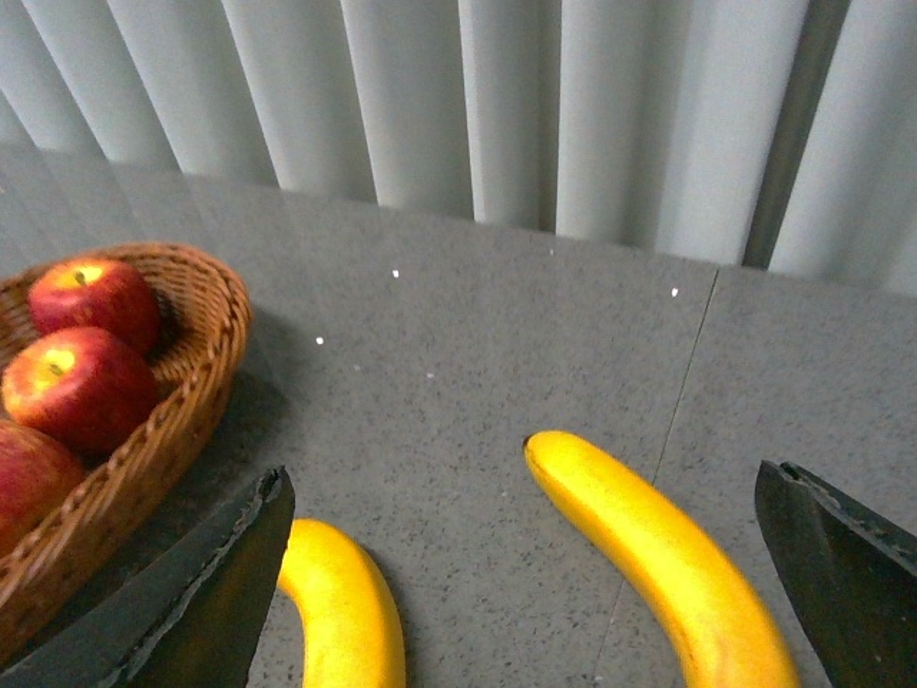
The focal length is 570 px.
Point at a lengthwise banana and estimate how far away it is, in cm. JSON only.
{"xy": [721, 629], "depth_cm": 20.5}
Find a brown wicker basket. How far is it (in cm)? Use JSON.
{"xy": [202, 294], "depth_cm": 39.4}
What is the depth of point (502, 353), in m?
0.395
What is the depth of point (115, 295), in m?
0.373
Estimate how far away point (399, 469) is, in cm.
32.8
